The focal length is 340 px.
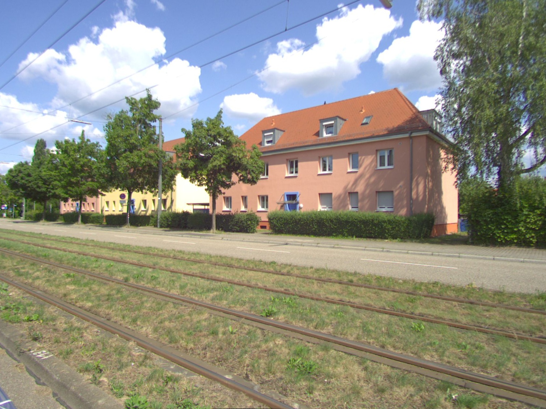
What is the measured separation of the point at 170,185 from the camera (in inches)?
1351

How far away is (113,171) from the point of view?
35.4 metres

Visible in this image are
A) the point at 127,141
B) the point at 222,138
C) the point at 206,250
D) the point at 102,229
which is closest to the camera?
the point at 206,250

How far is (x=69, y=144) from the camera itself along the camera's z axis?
41609 mm

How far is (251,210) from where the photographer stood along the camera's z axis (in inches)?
1020

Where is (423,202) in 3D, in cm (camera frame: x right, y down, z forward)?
(945, -13, 2232)

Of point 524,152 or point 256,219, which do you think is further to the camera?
point 256,219

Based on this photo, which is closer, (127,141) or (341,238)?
(341,238)

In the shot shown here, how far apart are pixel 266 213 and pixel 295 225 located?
271 inches

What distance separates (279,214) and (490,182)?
12.4 m

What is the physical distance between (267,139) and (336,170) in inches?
319

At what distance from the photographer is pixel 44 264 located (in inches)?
373

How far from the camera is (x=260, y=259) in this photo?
39.1ft

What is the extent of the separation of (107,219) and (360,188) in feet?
101

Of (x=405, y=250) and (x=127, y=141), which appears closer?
(x=405, y=250)

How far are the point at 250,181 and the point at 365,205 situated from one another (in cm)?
859

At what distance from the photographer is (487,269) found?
10.7 meters

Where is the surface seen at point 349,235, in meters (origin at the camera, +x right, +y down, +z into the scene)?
(4.64, 1.82, 21.10)

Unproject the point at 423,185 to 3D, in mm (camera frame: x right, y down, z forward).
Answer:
(9464, -1157, 22326)

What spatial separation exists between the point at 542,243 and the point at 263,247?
12306 mm

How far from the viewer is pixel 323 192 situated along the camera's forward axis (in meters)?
26.6

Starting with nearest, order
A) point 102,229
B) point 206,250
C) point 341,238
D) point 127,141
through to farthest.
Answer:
point 206,250 → point 341,238 → point 127,141 → point 102,229

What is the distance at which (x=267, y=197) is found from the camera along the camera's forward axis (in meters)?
30.4
